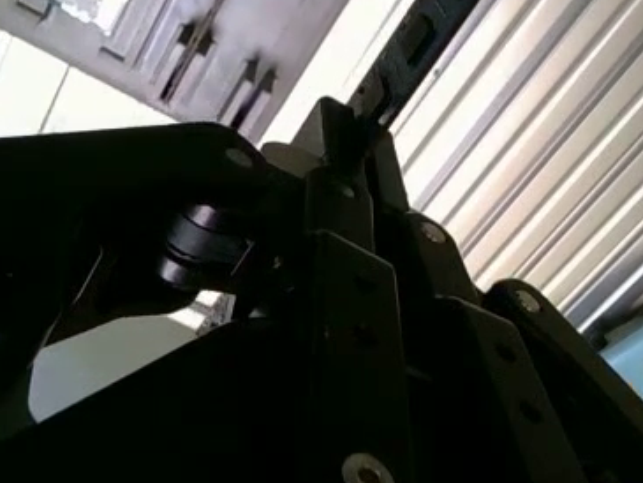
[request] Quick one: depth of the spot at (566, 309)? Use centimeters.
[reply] About 43.6 centimeters from the camera.
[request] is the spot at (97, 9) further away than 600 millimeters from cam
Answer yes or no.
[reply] No.
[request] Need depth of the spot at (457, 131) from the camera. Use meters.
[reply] Maybe 0.368 meters.
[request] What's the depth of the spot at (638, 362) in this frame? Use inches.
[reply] Maybe 16.0 inches.
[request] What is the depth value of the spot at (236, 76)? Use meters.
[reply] Its depth is about 0.342 meters.
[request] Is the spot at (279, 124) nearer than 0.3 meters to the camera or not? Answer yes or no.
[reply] No.
